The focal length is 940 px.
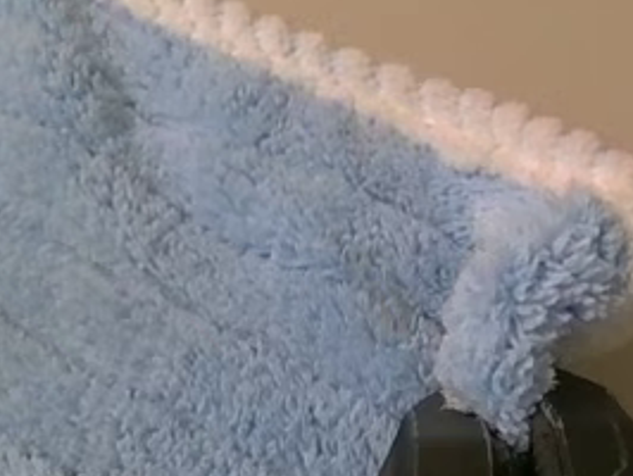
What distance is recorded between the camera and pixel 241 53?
0.400ft

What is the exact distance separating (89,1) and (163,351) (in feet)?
0.183

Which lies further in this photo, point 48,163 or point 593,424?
point 48,163

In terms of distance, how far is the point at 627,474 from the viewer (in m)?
0.068

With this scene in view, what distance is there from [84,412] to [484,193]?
0.158ft

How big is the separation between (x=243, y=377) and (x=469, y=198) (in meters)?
0.031

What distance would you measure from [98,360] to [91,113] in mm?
35

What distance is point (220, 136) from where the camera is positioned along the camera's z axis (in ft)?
0.379

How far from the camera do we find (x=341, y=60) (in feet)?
0.388

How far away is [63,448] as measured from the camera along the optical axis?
0.316 ft

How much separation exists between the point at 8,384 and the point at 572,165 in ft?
0.210

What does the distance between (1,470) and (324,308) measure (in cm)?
3.7

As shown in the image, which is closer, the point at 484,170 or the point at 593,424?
the point at 593,424

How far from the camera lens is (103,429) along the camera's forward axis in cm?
9.7

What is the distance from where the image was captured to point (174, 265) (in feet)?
0.354

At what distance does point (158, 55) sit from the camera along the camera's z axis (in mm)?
125

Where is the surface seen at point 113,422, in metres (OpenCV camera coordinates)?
(-0.021, 0.019, 0.098)

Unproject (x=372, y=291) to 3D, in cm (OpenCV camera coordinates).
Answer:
(0.6, 0.6, 10.1)

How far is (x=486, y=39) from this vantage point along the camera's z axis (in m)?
0.126

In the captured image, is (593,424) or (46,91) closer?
(593,424)

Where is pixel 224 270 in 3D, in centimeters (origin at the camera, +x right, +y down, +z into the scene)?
(-1.0, 0.4, 10.6)
